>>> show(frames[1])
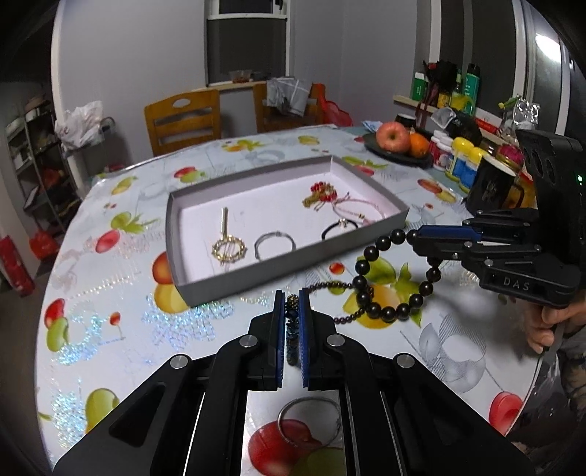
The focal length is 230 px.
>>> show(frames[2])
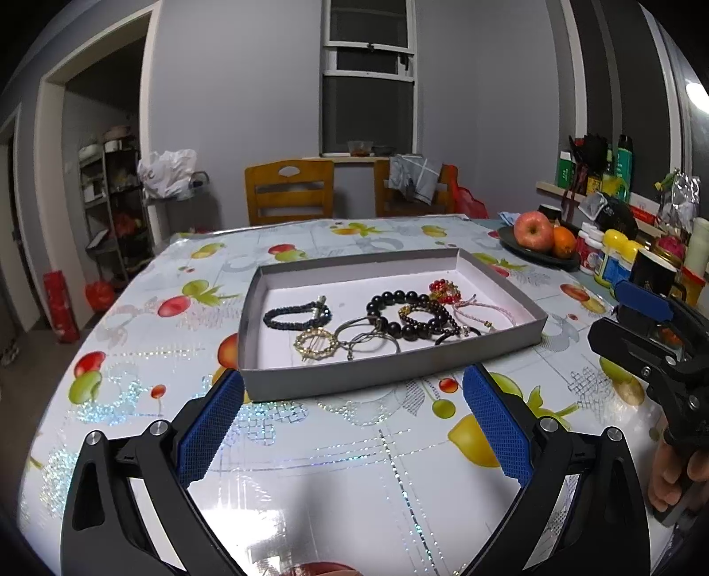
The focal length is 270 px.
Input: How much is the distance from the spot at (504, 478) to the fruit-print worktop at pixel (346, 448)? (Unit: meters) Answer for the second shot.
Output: around 0.112 m
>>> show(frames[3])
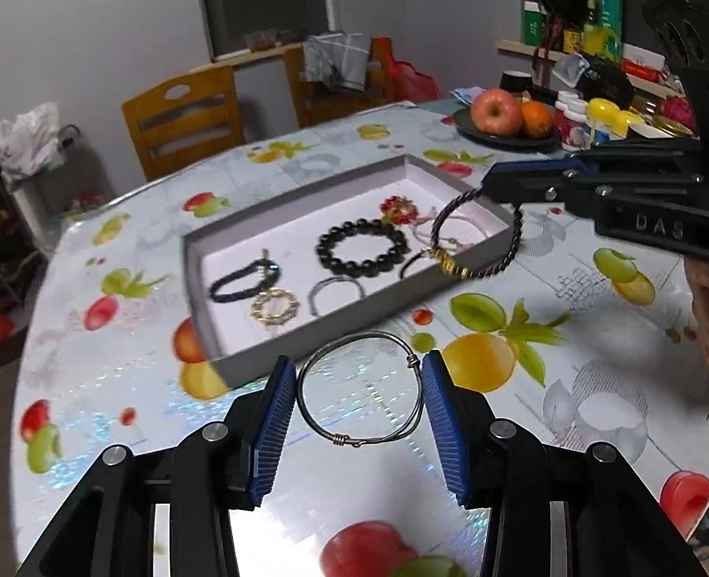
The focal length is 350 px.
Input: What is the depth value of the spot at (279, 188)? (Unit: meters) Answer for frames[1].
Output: around 0.369 m
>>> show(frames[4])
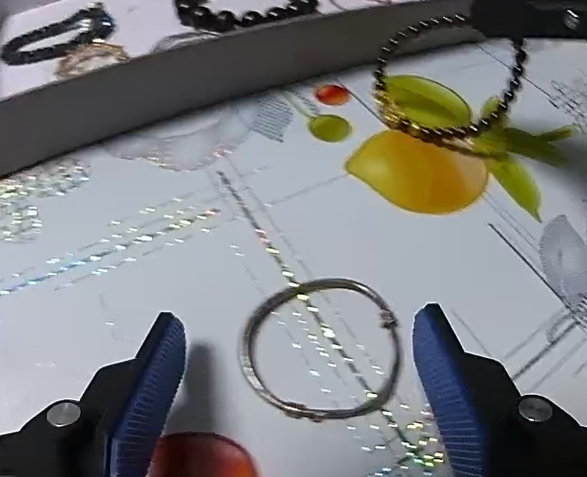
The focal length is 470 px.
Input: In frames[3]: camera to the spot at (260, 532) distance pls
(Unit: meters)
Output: around 0.170 m
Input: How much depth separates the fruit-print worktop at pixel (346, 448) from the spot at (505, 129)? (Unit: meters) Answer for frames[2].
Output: around 0.870 m
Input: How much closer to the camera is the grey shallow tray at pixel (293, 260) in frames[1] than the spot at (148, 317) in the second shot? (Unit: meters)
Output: 0.068 m
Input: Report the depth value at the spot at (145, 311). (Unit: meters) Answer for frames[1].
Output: around 0.193 m
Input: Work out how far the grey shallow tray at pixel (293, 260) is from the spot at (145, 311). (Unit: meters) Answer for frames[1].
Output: around 0.168 m
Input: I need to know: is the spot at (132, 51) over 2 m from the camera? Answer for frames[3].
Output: no
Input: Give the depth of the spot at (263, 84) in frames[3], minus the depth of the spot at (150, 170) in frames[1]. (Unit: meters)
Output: 0.720 m
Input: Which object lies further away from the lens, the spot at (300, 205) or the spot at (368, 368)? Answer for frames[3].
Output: the spot at (300, 205)
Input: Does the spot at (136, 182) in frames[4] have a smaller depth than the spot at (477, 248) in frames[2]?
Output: yes
